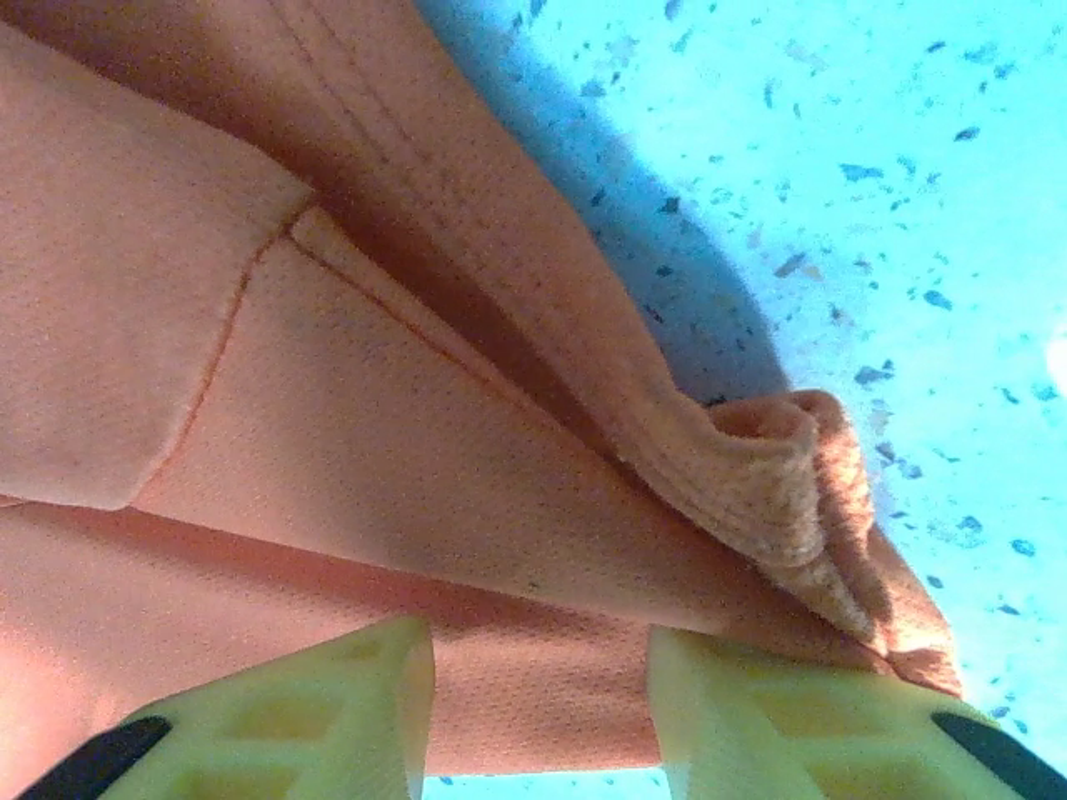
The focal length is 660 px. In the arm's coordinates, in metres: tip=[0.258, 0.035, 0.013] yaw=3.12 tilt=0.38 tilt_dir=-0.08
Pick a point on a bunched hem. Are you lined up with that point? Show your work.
Bunched hem: at (801, 484)
Where the gripper would land: (545, 649)
Offset right in the image: about 0.029 m
Offset up in the image: about 0.038 m
Image right, in the arm's axes = (cos(yaw), sin(yaw)) = (cos(3.12), sin(3.12)) = (-1.000, 0.022)
Image up, in the arm's axes = (-sin(yaw), cos(yaw)) = (-0.022, -1.000)
Move = offset right * image right + offset up * image up = 0.029 * (-1.000, 0.022) + 0.038 * (-0.022, -1.000) = (-0.030, -0.037) m
Goal = tip + move = (0.258, 0.035) + (-0.030, -0.037) = (0.228, -0.002) m
Length of the move = sqrt((-0.030)^2 + (-0.037)^2) = 0.048 m
Lined up (within 0.02 m)? 0.048 >= 0.02, so no
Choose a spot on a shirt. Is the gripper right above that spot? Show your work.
Shirt: at (415, 450)
Where the gripper would land: (545, 649)
Offset right in the image: about -0.012 m
Offset up in the image: about 0.035 m
Image right, in the arm's axes = (cos(yaw), sin(yaw)) = (cos(3.12), sin(3.12)) = (-1.000, 0.022)
Image up, in the arm's axes = (-sin(yaw), cos(yaw)) = (-0.022, -1.000)
Move = offset right * image right + offset up * image up = -0.012 * (-1.000, 0.022) + 0.035 * (-0.022, -1.000) = (0.011, -0.035) m
Goal = tip + move = (0.258, 0.035) + (0.011, -0.035) = (0.269, 0.000) m
Length of the move = sqrt(0.011^2 + (-0.035)^2) = 0.037 m
Lined up (within 0.02 m)? 0.037 >= 0.02, so no
